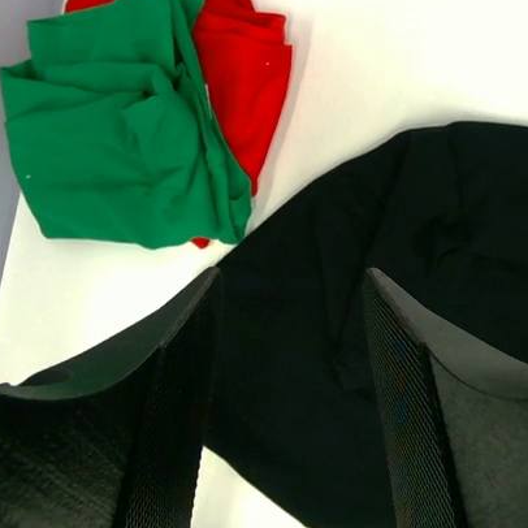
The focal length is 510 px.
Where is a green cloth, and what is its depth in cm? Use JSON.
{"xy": [121, 156], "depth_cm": 44.8}
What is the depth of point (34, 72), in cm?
46.7
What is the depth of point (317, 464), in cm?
46.0
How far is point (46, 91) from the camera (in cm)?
43.8
